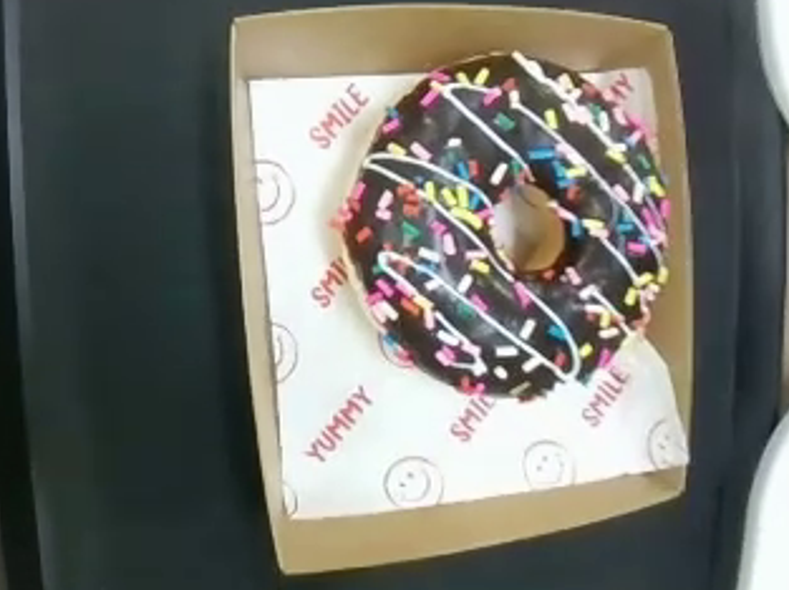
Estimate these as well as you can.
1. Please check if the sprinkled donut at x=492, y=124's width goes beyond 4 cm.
Yes.
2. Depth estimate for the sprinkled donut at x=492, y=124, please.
Its depth is about 23.4 cm.
